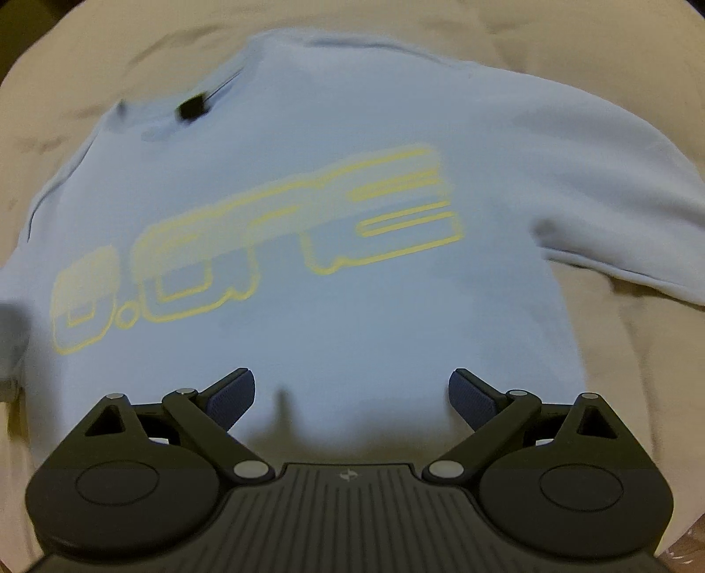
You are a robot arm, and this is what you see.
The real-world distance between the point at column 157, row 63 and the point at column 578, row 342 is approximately 52cm.
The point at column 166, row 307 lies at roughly 21cm from the camera.
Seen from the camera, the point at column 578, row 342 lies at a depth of 19cm.
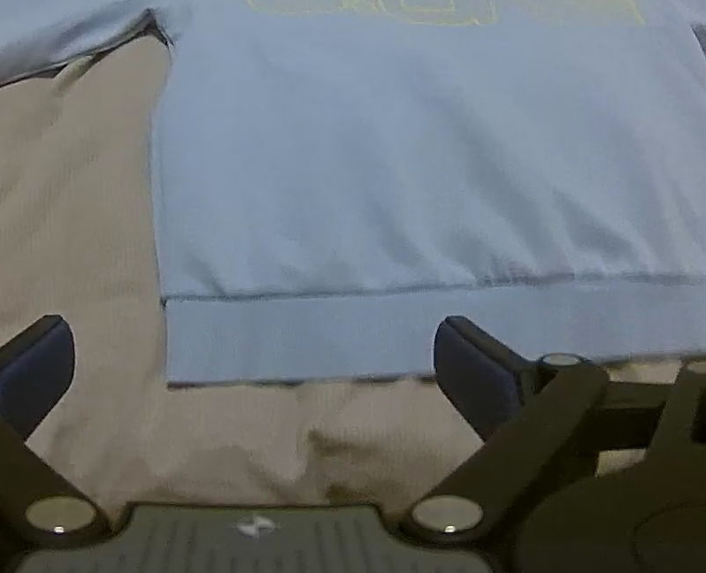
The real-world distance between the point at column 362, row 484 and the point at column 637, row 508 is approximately 34cm.
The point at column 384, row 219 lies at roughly 42cm from the camera.
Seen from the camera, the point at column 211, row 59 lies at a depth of 45cm.
